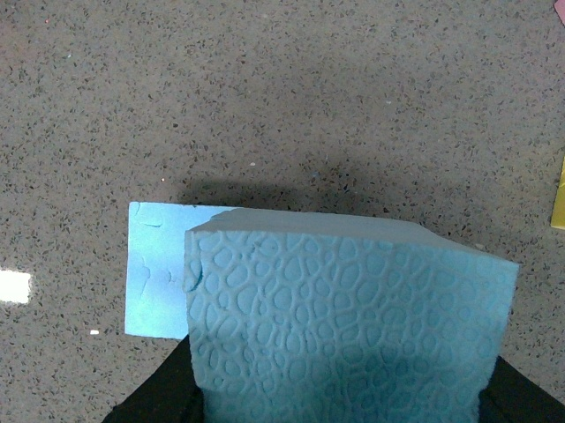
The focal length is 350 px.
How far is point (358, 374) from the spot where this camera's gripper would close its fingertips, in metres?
0.037

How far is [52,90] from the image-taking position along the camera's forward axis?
218 millimetres

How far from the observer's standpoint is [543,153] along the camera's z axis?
20.2cm

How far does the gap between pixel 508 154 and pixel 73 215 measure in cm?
26.3

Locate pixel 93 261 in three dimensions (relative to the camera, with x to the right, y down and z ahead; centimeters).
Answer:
(-11.6, 2.8, 21.4)

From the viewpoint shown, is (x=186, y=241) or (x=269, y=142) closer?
(x=186, y=241)

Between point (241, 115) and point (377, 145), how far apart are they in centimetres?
8.3

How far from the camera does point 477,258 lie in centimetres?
6.1

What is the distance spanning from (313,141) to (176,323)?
4.93 inches

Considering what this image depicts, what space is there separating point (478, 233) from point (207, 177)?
0.162 meters

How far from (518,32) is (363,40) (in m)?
0.090

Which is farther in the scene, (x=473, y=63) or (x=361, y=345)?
(x=473, y=63)

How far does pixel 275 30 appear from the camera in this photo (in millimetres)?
211

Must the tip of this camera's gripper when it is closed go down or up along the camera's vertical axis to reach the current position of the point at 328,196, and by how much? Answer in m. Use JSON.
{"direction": "up", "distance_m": 0.034}

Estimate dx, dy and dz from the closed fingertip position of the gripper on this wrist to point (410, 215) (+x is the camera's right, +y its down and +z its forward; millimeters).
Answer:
(67, -23, 104)

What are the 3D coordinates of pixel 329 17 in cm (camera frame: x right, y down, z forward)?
(2.8, -12.0, 21.0)

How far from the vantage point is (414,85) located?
8.13 inches

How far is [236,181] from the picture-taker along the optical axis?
8.28 inches

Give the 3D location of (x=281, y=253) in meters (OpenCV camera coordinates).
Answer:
(0.000, 0.007, 0.063)

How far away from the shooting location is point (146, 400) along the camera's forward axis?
0.060 metres

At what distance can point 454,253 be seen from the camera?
0.202ft

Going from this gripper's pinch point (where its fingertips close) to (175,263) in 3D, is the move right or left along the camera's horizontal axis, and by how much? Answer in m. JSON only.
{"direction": "left", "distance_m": 0.055}

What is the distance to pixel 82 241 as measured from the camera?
0.215m

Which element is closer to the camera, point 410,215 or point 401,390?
point 401,390

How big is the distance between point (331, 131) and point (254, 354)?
166 millimetres
